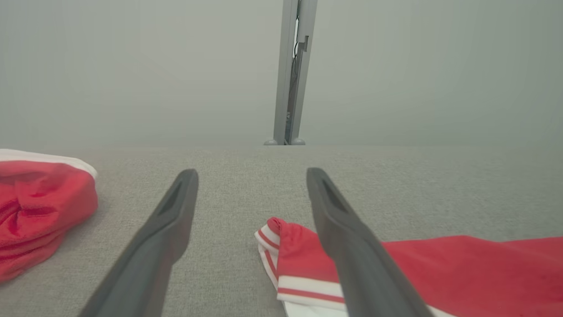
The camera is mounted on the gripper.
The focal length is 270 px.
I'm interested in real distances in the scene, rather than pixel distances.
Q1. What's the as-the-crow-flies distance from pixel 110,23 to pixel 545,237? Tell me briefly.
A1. The distance from pixel 110,23 to pixel 545,237 is 77.0 cm.

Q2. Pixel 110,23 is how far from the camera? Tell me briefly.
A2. In camera coordinates, pixel 110,23 has a depth of 53.7 cm.

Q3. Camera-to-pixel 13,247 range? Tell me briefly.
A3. The distance from the camera to pixel 13,247 is 19.8 cm.

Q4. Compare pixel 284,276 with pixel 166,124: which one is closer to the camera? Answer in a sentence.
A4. Comparing pixel 284,276 and pixel 166,124, the smaller distance from the camera belongs to pixel 284,276.

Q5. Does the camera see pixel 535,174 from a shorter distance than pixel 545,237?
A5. No.

